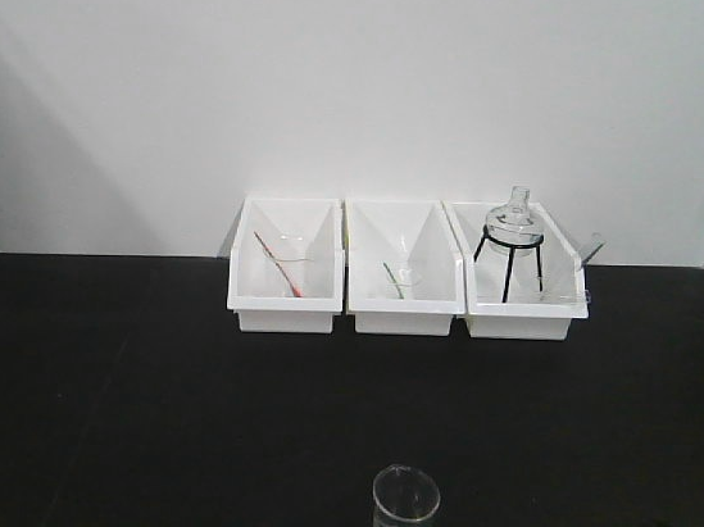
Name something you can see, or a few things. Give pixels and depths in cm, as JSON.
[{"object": "black wire tripod stand", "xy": [537, 244], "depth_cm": 94.5}, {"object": "glass beaker in left bin", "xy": [287, 254], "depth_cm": 104.3}, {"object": "round-bottom glass flask", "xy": [511, 227], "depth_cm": 92.0}, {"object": "small beaker in middle bin", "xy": [398, 287], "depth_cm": 96.7}]
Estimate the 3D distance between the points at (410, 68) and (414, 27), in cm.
5.9
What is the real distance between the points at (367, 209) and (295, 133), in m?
0.17
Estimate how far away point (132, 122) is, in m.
0.98
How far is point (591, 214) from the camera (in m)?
1.03
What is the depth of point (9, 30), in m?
0.94
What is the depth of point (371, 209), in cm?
102.0
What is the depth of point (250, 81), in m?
0.95
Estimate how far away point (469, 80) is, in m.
0.94
